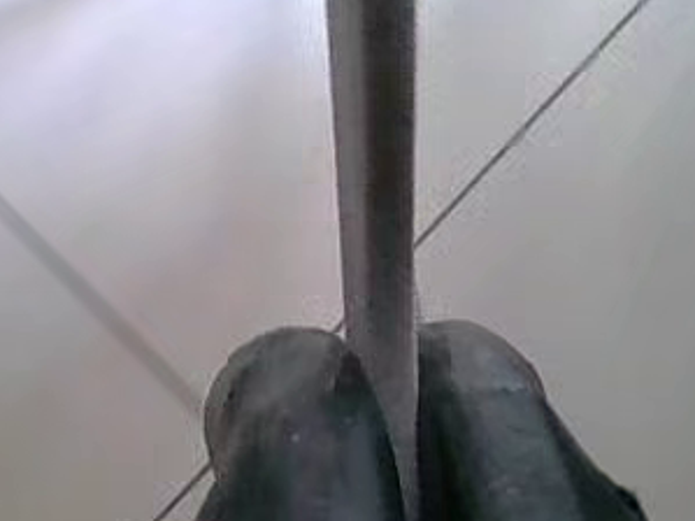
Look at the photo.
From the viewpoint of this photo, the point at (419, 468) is 7.7 cm away.
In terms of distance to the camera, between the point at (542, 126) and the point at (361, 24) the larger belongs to the point at (542, 126).
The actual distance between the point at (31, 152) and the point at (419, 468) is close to 58.3 cm.
